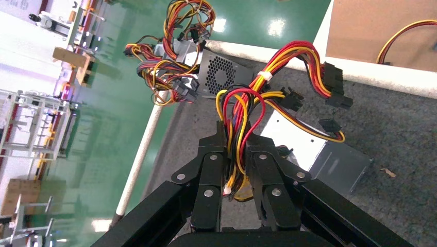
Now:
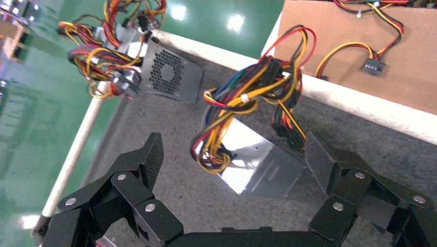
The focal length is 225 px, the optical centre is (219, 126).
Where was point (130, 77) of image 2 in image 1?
[189, 84]
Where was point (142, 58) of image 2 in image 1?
[198, 66]
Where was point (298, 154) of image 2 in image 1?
[362, 147]
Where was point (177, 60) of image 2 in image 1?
[229, 65]
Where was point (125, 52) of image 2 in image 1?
[183, 62]
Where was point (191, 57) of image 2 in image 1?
[242, 60]
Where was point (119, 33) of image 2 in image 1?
[176, 47]
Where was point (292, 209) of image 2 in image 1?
[360, 205]
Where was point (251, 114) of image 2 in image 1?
[306, 110]
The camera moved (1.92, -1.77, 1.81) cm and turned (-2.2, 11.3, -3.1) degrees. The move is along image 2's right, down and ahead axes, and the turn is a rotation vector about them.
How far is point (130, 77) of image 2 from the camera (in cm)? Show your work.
Match in image 1: (189, 84)
Lens distortion: small
Corrected for the turn = (189, 84) rotated by (2.2, -11.3, 3.1) degrees = (144, 70)
Disparity in x = 144 - 130 = 14 px
Pixels from centre = 144 - 219 = -75 px
Depth = (focal length × move right - pixels from centre × move ahead) / disparity = (225 × 1.92 - (-75) × 1.81) / 14 = (432 - (-135.75)) / 14 = 567.75 / 14 = 40.6 cm
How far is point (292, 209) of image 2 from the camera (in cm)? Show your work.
Match in image 1: (360, 205)
Lens distortion: small
Corrected for the turn = (360, 205) rotated by (2.2, -11.3, 3.1) degrees = (299, 194)
Disparity in y = 194 - 209 = -15 px
Pixels from centre = 194 - 126 = 68 px
Depth = (focal length × move down - pixels from centre × move ahead) / disparity = (225 × (-1.77) - 68 × 1.81) / (-15) = (-398.25 - 123.08) / (-15) = -521.33 / (-15) = 34.8 cm
